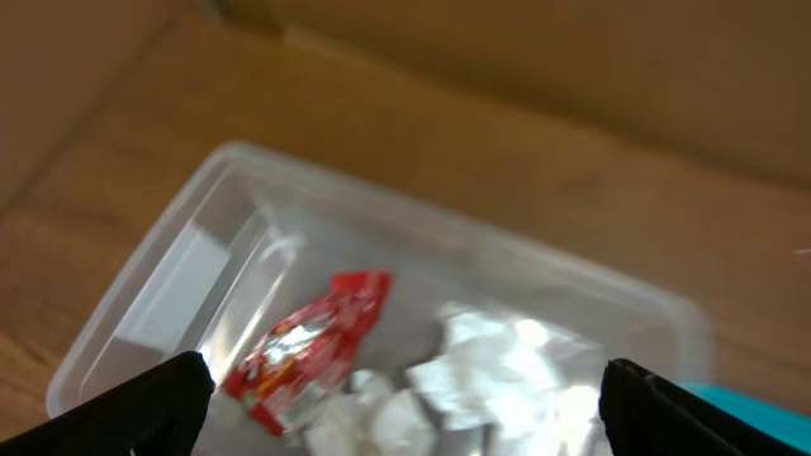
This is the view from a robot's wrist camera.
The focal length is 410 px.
Operator: Measure longest side of the shiny red snack wrapper located at (294, 369).
Robot: I'd put the shiny red snack wrapper located at (294, 369) at 141 millimetres.
Operator: I'm about to grab the shiny red snack wrapper located at (294, 369). How wide is it?
Robot: 60 millimetres, roughly.
Operator: please estimate depth for the shiny red snack wrapper located at (294, 369)
Robot: About 290 millimetres from the camera.
